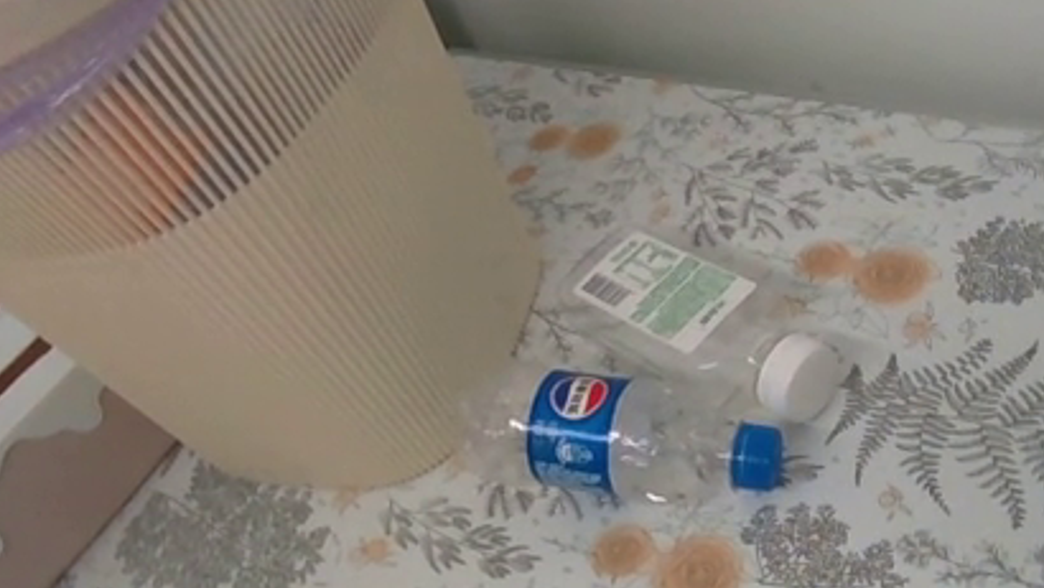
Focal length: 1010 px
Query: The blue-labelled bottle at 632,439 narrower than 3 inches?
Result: Yes.
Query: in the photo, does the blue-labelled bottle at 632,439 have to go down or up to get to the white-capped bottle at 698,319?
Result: up
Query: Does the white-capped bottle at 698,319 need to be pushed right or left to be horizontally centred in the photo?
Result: left
